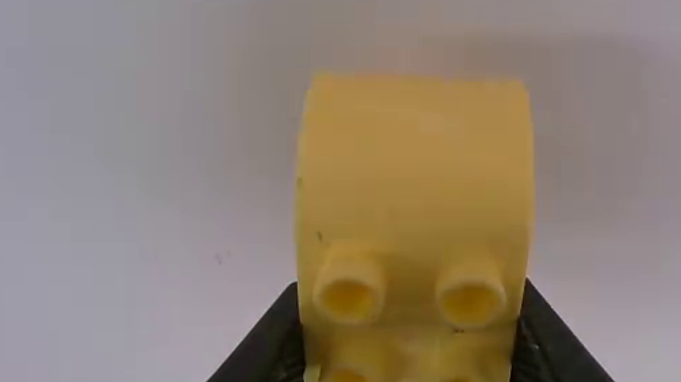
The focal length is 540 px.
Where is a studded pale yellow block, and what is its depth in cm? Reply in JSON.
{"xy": [415, 186], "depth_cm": 7.3}
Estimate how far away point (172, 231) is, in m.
0.124
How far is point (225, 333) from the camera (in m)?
0.140
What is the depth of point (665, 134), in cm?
11.8
